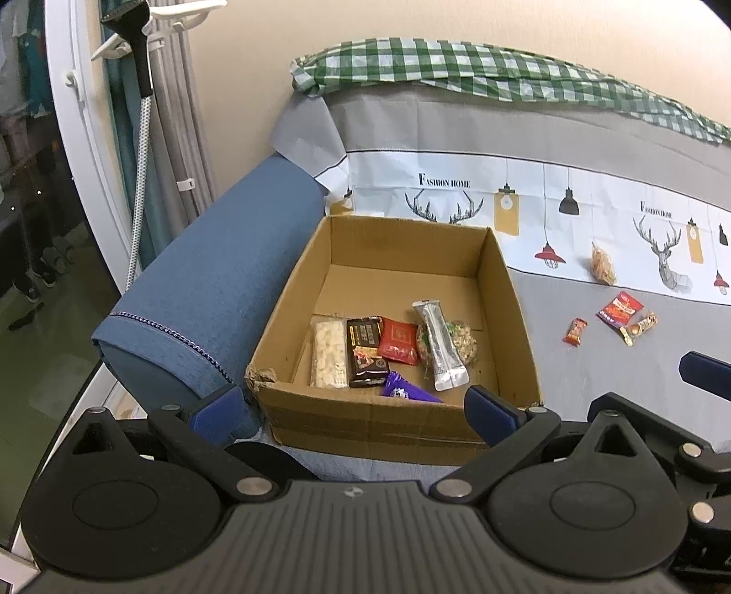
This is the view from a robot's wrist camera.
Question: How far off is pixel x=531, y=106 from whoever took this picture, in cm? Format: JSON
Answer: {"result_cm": 60.9}

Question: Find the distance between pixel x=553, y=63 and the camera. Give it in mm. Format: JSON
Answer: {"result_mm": 566}

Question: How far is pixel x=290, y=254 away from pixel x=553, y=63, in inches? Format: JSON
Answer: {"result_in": 30.6}

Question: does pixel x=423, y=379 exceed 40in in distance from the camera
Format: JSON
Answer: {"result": false}

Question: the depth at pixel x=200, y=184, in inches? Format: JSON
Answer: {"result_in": 37.7}

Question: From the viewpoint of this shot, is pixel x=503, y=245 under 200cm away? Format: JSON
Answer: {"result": true}

